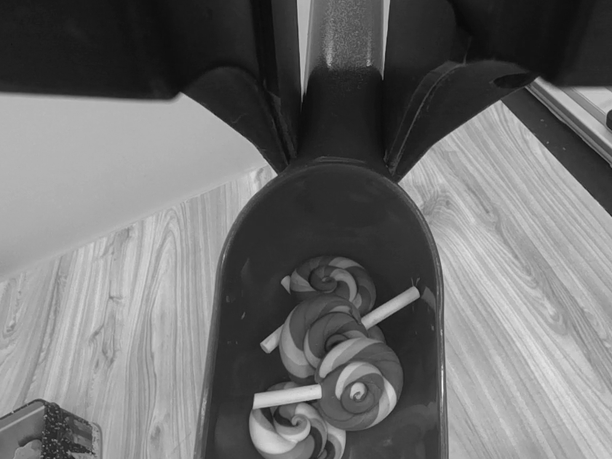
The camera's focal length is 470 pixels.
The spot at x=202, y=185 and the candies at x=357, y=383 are 52.1 centimeters apart.
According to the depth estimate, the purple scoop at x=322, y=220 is 12.0 centimeters from the camera.
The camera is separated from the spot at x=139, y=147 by 56.5 centimeters.
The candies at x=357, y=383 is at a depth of 11.0 centimeters.
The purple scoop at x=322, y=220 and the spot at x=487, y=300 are 23.8 centimeters apart.
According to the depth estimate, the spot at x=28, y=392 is 43.8 centimeters from the camera.
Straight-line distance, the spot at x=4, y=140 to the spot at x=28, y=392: 27.4 centimeters.
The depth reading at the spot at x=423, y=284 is 11.8 centimeters.
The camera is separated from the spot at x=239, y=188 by 51.9 centimeters.
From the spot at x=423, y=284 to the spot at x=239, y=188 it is 41.8 centimeters.
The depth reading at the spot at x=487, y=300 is 31.7 centimeters.
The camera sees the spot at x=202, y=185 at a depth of 60.3 centimeters.
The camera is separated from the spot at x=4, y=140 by 53.6 centimeters.
